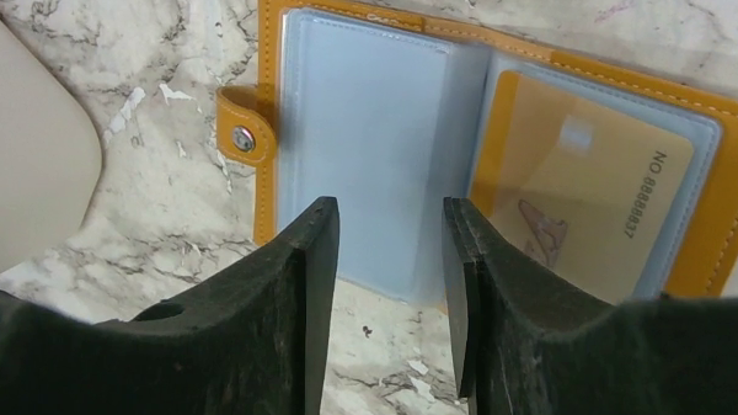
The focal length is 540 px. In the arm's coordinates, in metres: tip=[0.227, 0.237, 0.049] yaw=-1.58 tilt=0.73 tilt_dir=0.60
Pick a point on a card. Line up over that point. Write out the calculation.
Card: pixel (579, 171)
Going straight down, the gripper lands at: (424, 181)
Gap right in the picture ≈ 0.047 m
Gap up in the picture ≈ 0.012 m
Picture right, in the arm's axes = (cos(yaw), sin(yaw)) = (cos(-1.58), sin(-1.58)) = (-0.009, -1.000)
Picture up, in the arm's axes = (-sin(yaw), cos(yaw)) = (1.000, -0.009)
Move = gap right × picture right + gap up × picture up = 0.047 × (-0.009, -1.000) + 0.012 × (1.000, -0.009) = (0.012, -0.047) m
Target = tip + move = (0.227, 0.237) + (0.012, -0.047) = (0.239, 0.190) m
Distance to move = √(0.012² + (-0.047)²) = 0.049 m
Lined up before the move (within 0.02 m)? 0.049 ≥ 0.02, so no
